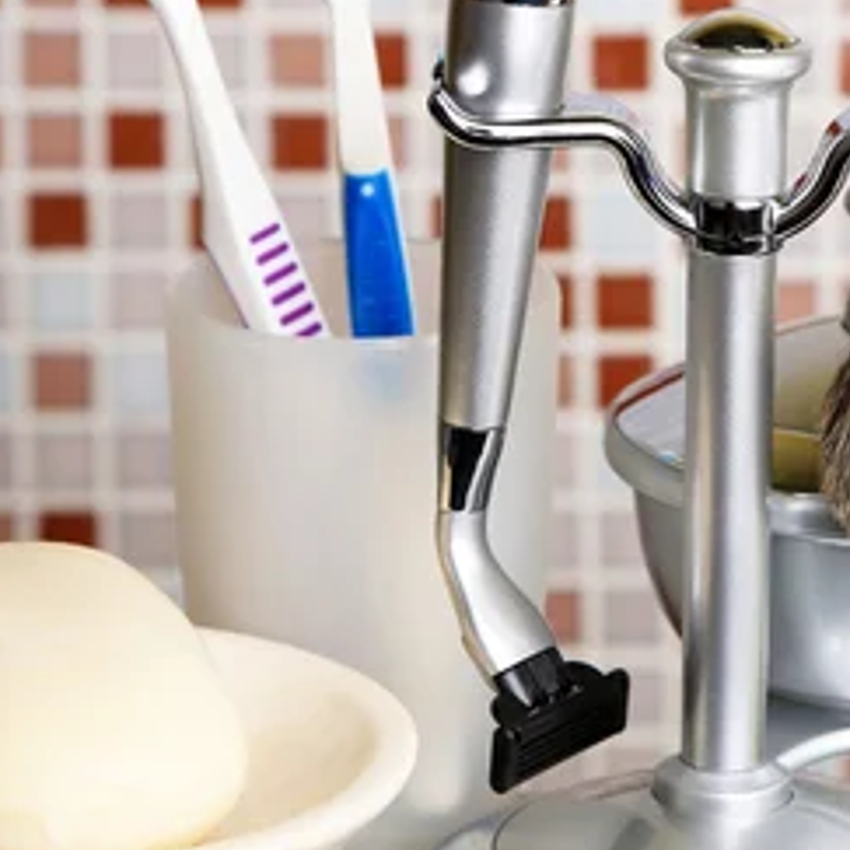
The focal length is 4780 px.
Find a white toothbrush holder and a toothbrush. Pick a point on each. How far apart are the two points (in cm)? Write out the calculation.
White toothbrush holder: pixel (355, 505), depth ≈ 86.8 cm
Toothbrush: pixel (355, 71), depth ≈ 87.0 cm
Gap in the image plane ≈ 7.9 cm
Depth gap = 87.0 - 86.8 = 0.2 cm
Distance = √(gap in the image plane² + depth gap²) = √(7.9² + 0.2²) = 7.9 cm
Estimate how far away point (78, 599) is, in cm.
80.7
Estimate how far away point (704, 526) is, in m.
0.828
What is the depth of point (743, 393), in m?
0.820
